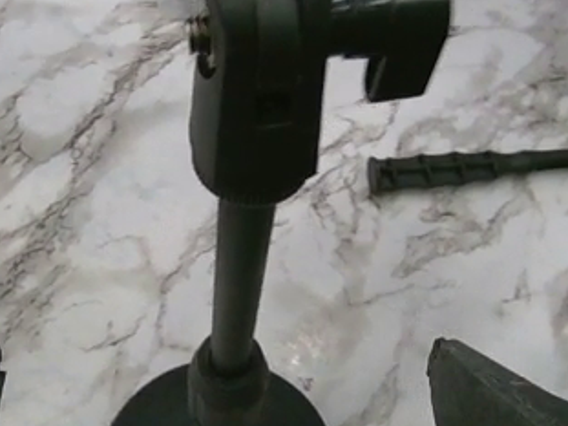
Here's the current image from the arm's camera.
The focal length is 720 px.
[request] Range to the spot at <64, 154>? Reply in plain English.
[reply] I'd estimate 412 millimeters.
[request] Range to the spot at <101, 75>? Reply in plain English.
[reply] I'd estimate 447 millimeters.
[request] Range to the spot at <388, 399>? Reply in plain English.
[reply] I'd estimate 354 millimeters.
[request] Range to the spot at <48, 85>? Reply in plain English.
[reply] I'd estimate 439 millimeters.
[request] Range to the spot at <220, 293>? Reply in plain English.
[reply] I'd estimate 160 millimeters.
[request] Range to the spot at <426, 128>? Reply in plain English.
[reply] I'd estimate 451 millimeters.
